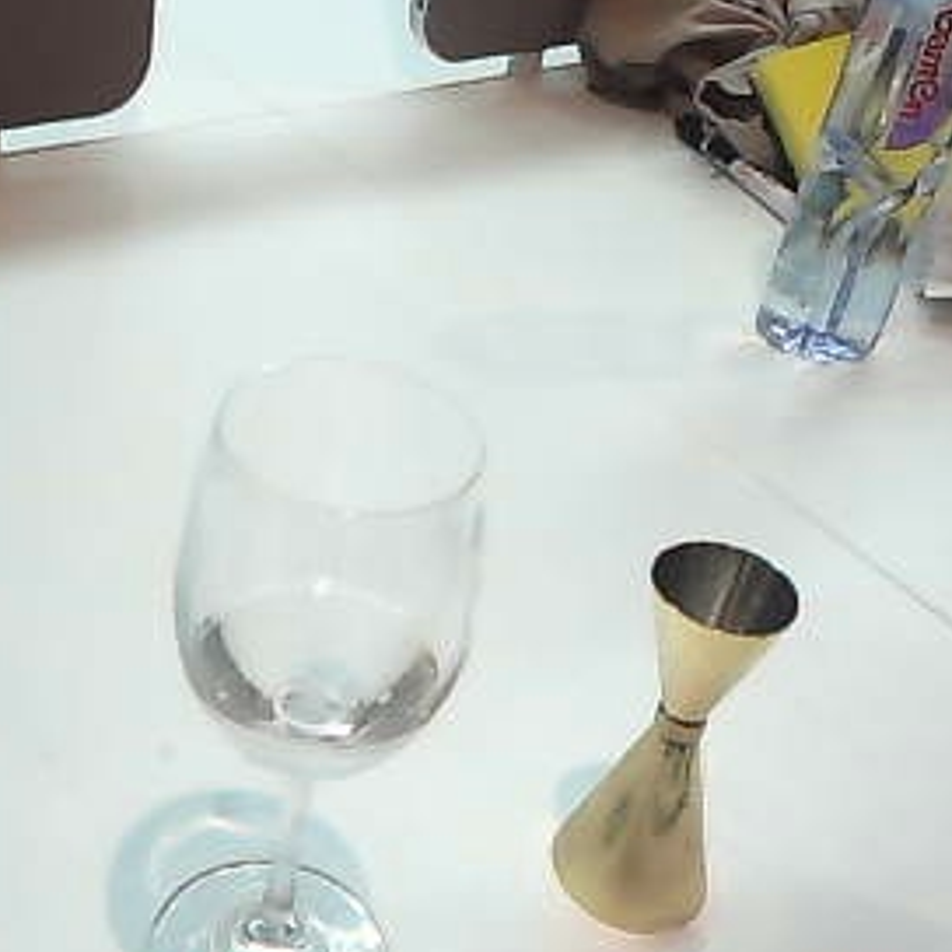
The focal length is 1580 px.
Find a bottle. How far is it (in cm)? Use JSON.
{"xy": [932, 22], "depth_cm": 72.3}
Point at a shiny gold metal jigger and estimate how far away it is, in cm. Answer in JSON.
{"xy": [628, 848], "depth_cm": 51.6}
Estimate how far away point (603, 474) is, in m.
0.729
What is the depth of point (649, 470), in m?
0.736
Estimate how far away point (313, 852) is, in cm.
53.2
